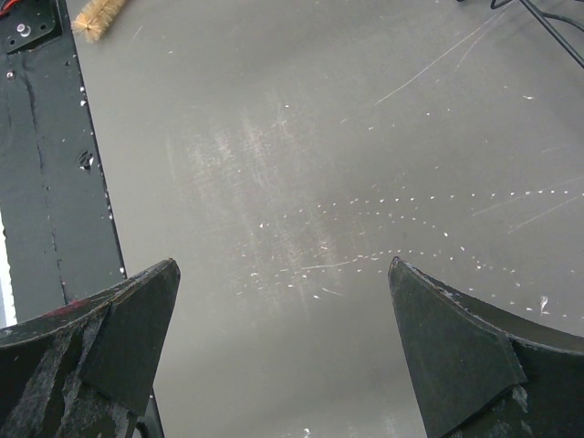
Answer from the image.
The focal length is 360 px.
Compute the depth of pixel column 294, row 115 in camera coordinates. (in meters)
Depth: 0.321 m.
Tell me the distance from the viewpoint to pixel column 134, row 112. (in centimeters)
It's roughly 35.6 cm from the lens.
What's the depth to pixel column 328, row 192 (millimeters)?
Somewhere near 300 mm.
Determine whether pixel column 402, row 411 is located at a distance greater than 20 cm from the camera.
Yes
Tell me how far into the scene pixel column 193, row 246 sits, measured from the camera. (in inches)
Depth: 12.4 in.
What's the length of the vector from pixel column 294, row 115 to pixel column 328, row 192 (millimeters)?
Somewhere around 79 mm.
